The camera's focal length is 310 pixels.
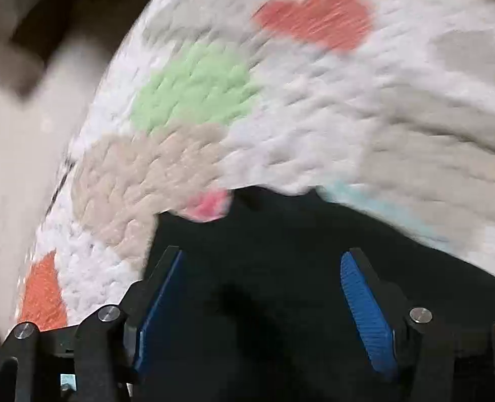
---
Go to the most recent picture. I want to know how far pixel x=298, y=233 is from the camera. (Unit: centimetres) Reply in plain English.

From where the picture was taken, pixel x=298, y=233 is about 17.6 centimeters away.

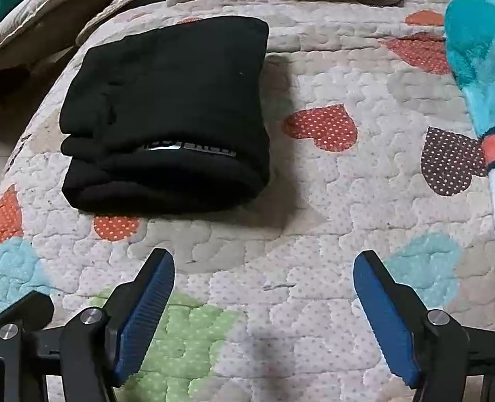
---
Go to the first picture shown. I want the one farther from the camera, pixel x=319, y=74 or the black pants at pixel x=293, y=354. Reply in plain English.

Of the pair pixel x=319, y=74 and the black pants at pixel x=293, y=354, the one farther out is pixel x=319, y=74.

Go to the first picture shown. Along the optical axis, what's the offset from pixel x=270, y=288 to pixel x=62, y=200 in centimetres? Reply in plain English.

The difference in camera distance, pixel x=62, y=200 minus pixel x=270, y=288, is 6.4 centimeters.

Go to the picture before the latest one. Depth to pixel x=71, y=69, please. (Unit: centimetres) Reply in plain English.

Pixel x=71, y=69 sits 82.1 centimeters from the camera.

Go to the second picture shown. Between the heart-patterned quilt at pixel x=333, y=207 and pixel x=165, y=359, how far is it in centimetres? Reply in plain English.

The vector from pixel x=165, y=359 to the heart-patterned quilt at pixel x=333, y=207 has a length of 14.6 centimeters.

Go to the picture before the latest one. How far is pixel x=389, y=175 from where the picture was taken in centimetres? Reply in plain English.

Looking through the camera, pixel x=389, y=175 is about 17.2 centimeters away.

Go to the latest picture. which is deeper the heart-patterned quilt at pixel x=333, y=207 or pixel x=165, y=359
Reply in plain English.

Seen from the camera, of the heart-patterned quilt at pixel x=333, y=207 and pixel x=165, y=359 the further one is the heart-patterned quilt at pixel x=333, y=207.

